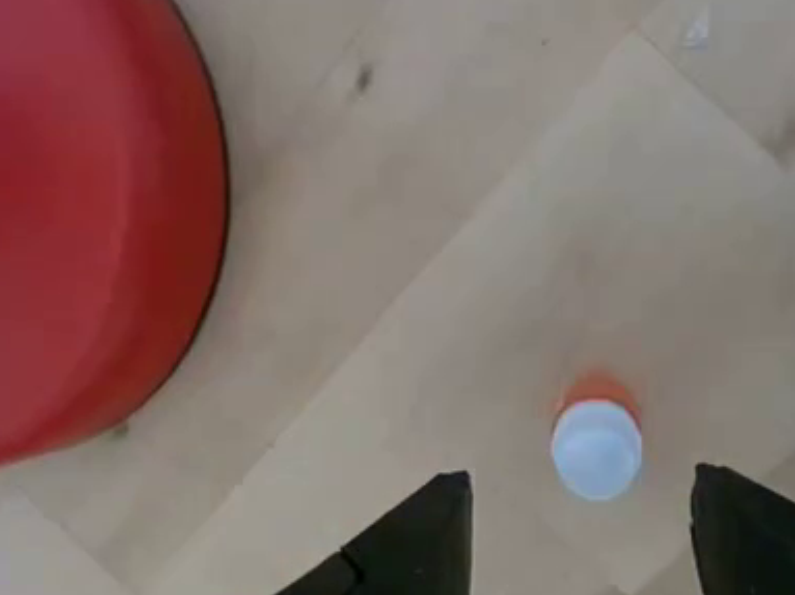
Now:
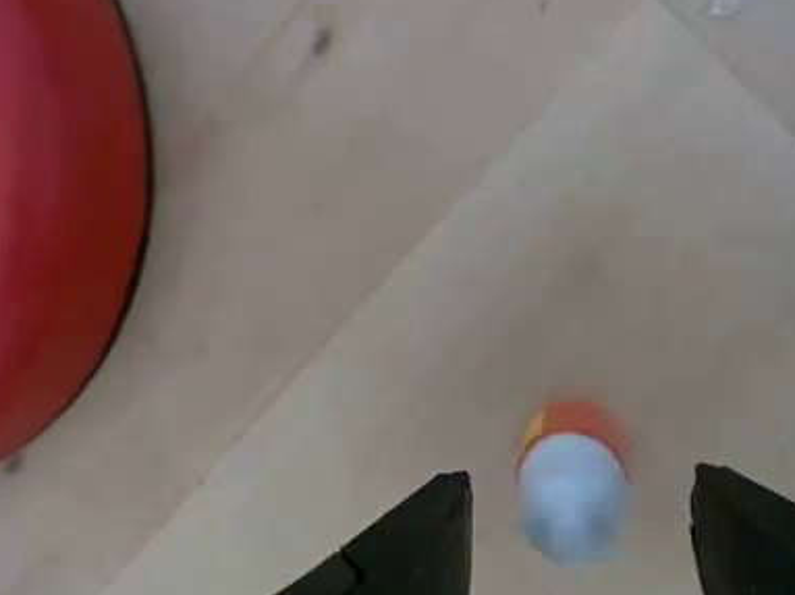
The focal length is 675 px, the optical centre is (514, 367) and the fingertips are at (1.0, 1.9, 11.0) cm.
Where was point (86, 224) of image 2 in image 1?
[180, 234]
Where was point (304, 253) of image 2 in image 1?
[353, 253]
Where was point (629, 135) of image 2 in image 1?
[621, 149]
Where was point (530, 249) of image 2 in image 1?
[542, 247]
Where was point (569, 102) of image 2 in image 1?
[570, 122]
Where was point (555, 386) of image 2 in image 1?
[569, 361]
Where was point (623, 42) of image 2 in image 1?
[613, 71]
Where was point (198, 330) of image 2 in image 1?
[268, 316]
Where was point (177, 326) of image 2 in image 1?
[251, 314]
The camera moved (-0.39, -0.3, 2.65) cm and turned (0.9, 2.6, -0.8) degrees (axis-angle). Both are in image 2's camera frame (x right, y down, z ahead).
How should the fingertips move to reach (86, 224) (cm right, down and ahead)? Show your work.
In image 1: (180, 234)
Lens distortion: small
Corrected for the turn = (180, 234) rotated by (-0.9, -2.6, 0.8) degrees = (144, 237)
Shift in x = 144 - 86 = 58 px
Pixels from centre = 144 - 514 = -370 px
Depth = (focal length * move right - pixels from centre * move ahead) / shift = (675 * (-0.39) - (-370) * 2.65) / 58 = (-263.25 - (-980.5)) / 58 = 717.25 / 58 = 12.4 cm
Right of the camera ≈ -8.0 cm
Down from the camera ≈ -2.7 cm
Offset = (right, down, depth) - fingertips = (-8.0, -2.7, 12.4) - (1.0, 1.9, 11.0) = (-9.0, -4.6, 1.4) cm
Between the fingers? no
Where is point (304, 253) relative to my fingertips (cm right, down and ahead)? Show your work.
In image 1: (353, 253)
Lens distortion: small, but the point shifts too little to triangulate reliably
Depth ≈ 12.9 cm
Right of the camera = (x - centre x) * depth / focal length = (304 - 514) * 12.9 / 675 = -4.0 cm
Down from the camera = (y - centre y) * depth / focal length = (253 - 367) * 12.9 / 675 = -2.2 cm
Offset = (right, down, depth) - fingertips = (-4.0, -2.2, 12.9) - (1.0, 1.9, 11.0) = (-5.0, -4.1, 1.9) cm
Between the fingers? no
